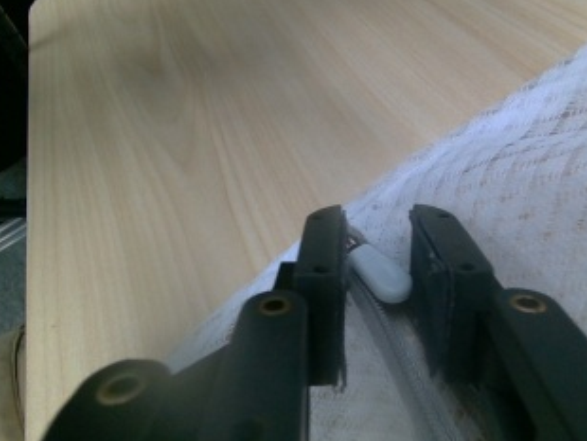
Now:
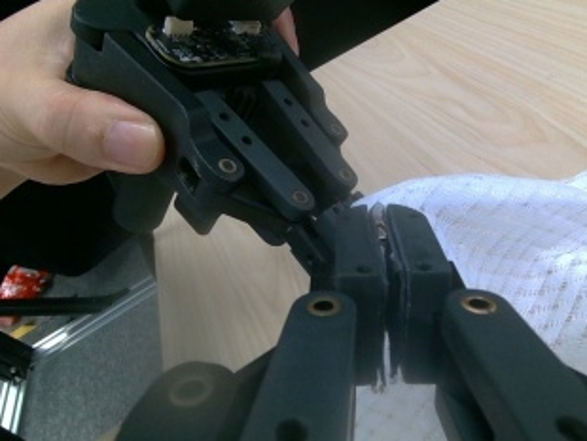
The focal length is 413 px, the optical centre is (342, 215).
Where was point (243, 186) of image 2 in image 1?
out of view
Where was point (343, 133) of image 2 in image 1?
out of view
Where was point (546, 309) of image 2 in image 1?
[580, 147]
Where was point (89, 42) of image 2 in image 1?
out of view
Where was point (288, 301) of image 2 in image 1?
[202, 156]
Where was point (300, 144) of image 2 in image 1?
out of view
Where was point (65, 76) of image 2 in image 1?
out of view
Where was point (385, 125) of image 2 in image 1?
out of view
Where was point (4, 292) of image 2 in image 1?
out of view
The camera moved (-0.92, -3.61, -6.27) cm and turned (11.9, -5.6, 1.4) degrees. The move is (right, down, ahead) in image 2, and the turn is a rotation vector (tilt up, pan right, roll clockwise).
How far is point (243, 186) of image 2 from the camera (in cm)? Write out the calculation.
In image 1: out of view, so can't triangulate
Depth ≈ 13.2 cm
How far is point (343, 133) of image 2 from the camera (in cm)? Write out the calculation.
In image 1: out of view, so can't triangulate
Depth ≈ 16.3 cm
